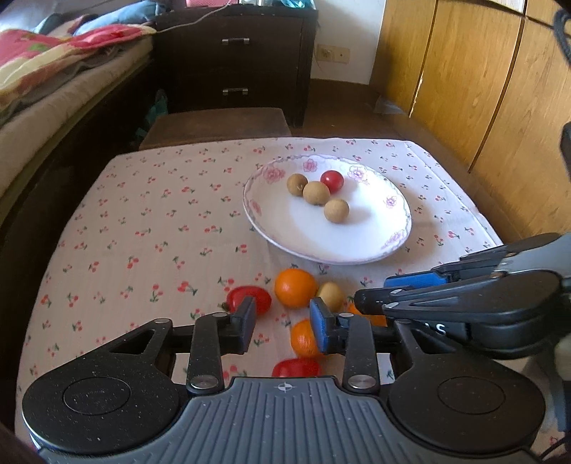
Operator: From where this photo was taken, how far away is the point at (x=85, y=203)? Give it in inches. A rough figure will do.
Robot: approximately 11in
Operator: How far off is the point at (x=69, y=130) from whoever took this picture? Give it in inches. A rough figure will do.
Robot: approximately 12in
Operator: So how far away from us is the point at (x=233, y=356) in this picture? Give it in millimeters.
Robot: approximately 189mm
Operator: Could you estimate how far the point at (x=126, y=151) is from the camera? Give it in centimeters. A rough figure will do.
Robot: approximately 54cm
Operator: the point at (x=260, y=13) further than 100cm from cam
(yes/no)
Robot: no
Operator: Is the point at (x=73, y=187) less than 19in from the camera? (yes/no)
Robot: yes
